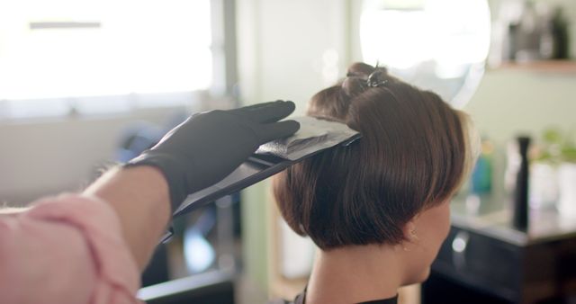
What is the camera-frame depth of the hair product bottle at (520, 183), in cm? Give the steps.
Opposite edges: (524, 135), (520, 231)
Actual size across the view ~ 31.3 cm
Apparent size = sqrt((524 - 520)**2 + (231 - 135)**2) = 96 px
Focal length ~ 630 px
Depth = focal length * actual size / apparent size = 630 * 31.3 / 96 = 205.4 cm
